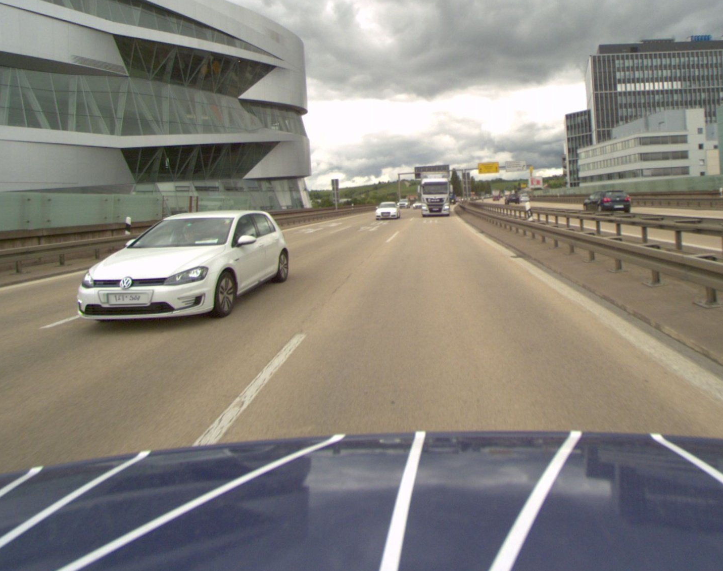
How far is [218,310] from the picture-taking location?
21.4 ft

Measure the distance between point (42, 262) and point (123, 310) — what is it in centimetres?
822

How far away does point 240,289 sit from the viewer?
23.9 ft

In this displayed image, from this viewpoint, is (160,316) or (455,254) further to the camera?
(455,254)

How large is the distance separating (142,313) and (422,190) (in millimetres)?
34336

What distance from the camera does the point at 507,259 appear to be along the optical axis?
11.6m

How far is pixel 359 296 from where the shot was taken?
26.9ft

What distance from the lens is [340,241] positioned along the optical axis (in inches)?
776

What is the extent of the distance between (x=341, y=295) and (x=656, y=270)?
16.4ft

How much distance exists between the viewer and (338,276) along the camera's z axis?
413 inches

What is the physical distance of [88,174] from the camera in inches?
2241

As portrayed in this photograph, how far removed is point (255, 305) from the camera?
8023 millimetres

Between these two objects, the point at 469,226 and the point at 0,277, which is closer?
the point at 0,277

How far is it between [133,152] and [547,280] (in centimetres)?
6369

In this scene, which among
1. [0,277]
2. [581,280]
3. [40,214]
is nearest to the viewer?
[581,280]

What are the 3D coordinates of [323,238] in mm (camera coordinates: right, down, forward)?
(-1607, -2220, 21414)

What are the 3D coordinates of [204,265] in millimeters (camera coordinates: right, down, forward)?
(-2065, -326, 6597)

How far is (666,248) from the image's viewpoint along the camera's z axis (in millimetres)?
9754

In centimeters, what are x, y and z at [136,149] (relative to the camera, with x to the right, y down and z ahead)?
(-2837, -1772, 6115)

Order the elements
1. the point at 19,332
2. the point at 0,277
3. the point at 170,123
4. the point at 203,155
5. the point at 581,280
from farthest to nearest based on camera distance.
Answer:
the point at 203,155
the point at 170,123
the point at 0,277
the point at 581,280
the point at 19,332

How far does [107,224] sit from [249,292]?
11697mm

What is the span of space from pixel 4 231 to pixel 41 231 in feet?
3.86

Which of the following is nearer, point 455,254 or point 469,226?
point 455,254
